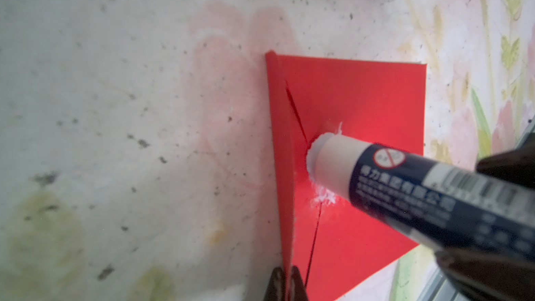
Q: To focus on the red envelope seen at [325, 93] instead of the glue stick seen at [450, 206], should a photographer set the lens nearer or farther?
A: farther
Q: Answer true or false: the glue stick seen at [450, 206] is to the left of the red envelope seen at [325, 93].
A: false
Q: If the image were rotated 180 degrees in its own plane, which side of the red envelope seen at [325, 93] would the glue stick seen at [450, 206] be on, left or right?
A: left
Q: Would a camera move just long enough to touch the glue stick seen at [450, 206] be too short to touch the red envelope seen at [325, 93]?
A: yes
Q: Suppose the image is a map with north at the bottom. Is the red envelope seen at [325, 93] north of the glue stick seen at [450, 206]?
A: no
